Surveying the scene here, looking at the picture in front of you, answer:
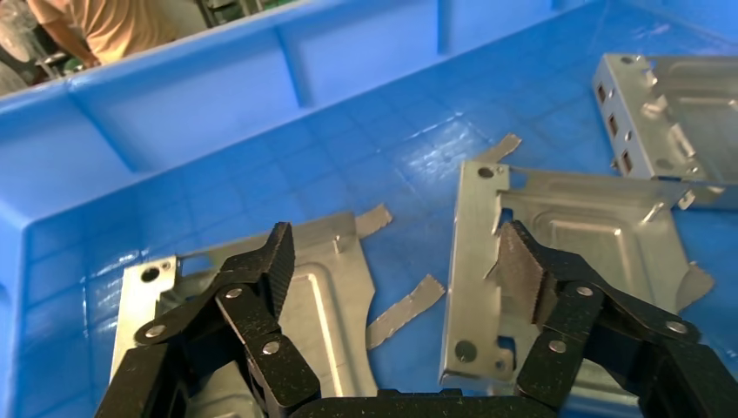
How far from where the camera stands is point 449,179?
223mm

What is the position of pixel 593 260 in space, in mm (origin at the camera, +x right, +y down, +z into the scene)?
(108, 23, 181)

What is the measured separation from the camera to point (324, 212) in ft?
0.707

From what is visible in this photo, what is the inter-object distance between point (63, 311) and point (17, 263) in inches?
2.01

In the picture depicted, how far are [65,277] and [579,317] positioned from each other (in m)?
0.244

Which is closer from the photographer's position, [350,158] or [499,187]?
[499,187]

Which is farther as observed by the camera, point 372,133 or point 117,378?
point 372,133

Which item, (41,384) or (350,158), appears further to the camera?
(350,158)

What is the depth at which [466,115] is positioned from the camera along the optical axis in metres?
0.258

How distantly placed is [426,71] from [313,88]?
0.091 meters

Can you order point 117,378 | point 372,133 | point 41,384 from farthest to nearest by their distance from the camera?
point 372,133
point 41,384
point 117,378

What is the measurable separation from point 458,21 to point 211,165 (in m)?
0.206

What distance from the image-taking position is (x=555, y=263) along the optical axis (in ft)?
0.405

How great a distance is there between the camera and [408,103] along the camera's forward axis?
27.0cm

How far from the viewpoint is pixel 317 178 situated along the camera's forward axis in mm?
232

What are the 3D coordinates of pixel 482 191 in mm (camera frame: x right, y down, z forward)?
(54, -11, 180)

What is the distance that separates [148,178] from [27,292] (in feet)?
0.286

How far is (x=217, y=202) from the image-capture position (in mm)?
227

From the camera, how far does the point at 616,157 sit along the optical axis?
0.218 meters

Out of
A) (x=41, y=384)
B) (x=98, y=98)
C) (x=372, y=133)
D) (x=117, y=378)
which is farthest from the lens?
(x=372, y=133)

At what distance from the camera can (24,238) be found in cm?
22.2

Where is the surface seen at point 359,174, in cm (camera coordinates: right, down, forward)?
(-0.6, -2.4, 23.2)
